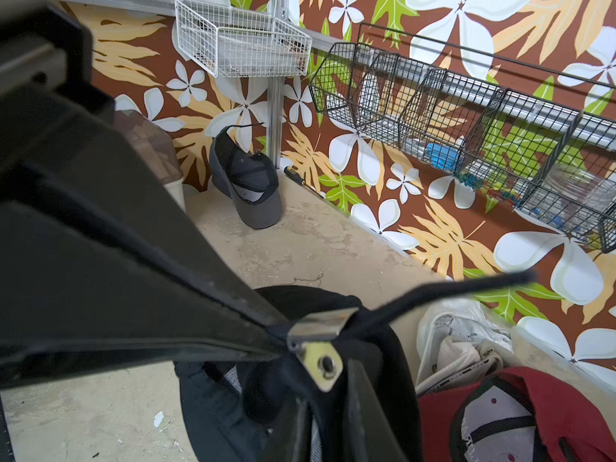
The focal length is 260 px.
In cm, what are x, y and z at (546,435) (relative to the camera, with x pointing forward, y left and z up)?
(29.5, -29.3, -23.5)

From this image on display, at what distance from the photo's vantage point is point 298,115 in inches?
32.62

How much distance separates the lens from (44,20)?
0.222 feet

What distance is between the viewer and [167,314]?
63mm

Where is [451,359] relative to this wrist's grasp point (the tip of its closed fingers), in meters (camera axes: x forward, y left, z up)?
(0.289, -0.214, -0.134)

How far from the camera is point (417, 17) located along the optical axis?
1.626 feet

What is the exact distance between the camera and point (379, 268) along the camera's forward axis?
24.92 inches

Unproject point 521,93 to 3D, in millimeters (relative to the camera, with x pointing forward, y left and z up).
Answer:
(405, -357, 215)

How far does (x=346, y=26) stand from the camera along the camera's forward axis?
0.607m

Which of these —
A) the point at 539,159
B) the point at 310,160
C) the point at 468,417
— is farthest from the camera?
the point at 310,160

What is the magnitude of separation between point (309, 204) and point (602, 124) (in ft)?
2.064

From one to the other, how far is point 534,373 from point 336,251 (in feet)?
1.413

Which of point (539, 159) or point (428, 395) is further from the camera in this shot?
point (539, 159)

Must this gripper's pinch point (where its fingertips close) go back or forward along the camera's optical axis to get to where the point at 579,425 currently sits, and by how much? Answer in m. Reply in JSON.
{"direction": "forward", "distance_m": 0.193}

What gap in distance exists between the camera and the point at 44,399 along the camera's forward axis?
0.384 m

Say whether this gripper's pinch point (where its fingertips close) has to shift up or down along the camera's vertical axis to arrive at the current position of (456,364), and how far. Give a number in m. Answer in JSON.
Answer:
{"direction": "down", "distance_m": 0.126}

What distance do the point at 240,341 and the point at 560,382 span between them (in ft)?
1.410

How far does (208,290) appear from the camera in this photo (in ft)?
0.237

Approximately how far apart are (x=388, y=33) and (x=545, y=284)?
59.8cm

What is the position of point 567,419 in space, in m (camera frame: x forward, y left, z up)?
(0.292, -0.318, -0.215)

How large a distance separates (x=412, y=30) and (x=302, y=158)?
0.463 meters

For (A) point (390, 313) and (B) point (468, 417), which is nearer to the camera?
(A) point (390, 313)

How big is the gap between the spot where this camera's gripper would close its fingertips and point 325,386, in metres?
0.018

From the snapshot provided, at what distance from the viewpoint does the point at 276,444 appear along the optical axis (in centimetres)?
6.1

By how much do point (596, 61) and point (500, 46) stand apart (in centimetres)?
13.6

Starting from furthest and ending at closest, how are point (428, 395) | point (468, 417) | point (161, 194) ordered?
point (468, 417) → point (428, 395) → point (161, 194)

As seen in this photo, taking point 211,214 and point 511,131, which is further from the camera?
point 211,214
